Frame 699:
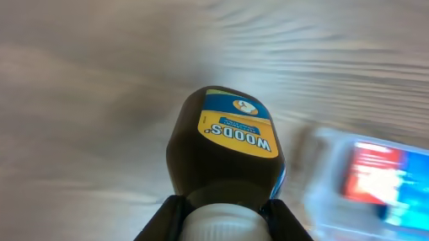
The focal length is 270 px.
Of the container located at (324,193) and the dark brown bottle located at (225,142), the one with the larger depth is the container.
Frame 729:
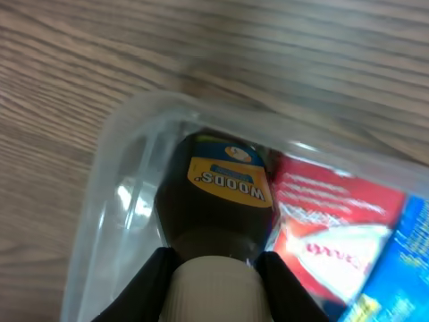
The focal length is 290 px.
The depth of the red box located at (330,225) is 15.7 cm.
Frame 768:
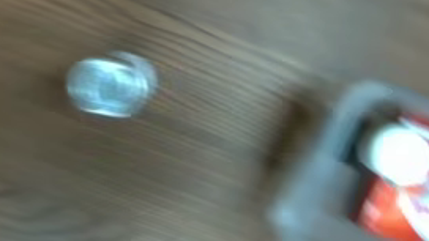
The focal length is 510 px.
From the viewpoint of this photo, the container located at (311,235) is 40.5 cm away.
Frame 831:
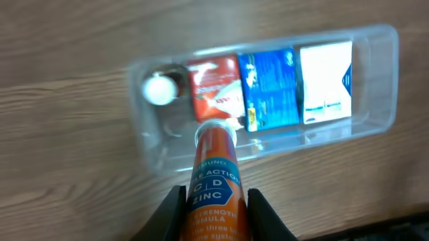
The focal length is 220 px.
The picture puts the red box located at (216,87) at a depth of 30.7 cm.
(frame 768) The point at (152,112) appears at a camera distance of 38.1 cm.
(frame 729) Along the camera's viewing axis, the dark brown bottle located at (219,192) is 10.8 cm out.
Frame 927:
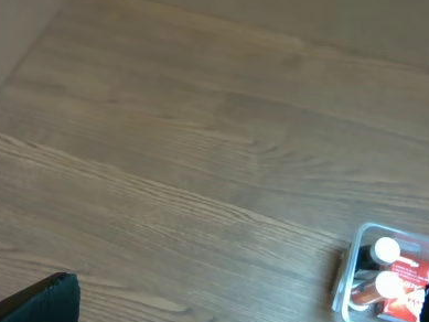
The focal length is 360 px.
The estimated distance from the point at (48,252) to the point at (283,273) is 34.7 cm.
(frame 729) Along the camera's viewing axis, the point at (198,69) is 16.9 cm out.
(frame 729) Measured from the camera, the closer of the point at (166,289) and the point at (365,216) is the point at (166,289).
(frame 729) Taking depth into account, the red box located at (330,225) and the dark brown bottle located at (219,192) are 8.2 cm apart.
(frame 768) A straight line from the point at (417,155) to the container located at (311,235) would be 14.6 cm long.
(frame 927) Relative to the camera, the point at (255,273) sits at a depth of 51.2 cm.
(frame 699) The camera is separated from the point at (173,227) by 7.8 cm.
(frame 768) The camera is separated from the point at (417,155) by 28.2 cm.
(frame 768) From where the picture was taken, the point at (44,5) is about 36.5 cm away.
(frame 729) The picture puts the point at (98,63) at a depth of 17.3 cm.
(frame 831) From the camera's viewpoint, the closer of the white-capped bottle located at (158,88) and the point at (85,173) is the white-capped bottle located at (158,88).
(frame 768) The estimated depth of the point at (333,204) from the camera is 40.3 cm.
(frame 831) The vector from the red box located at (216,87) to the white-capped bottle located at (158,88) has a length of 10.6 cm.
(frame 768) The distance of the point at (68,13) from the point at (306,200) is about 22.8 cm.
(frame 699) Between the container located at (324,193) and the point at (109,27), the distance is 38.4 cm.
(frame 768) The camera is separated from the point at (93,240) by 38.8 cm.
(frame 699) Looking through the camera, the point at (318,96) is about 38.3 cm away.
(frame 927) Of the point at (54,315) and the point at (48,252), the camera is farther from the point at (48,252).
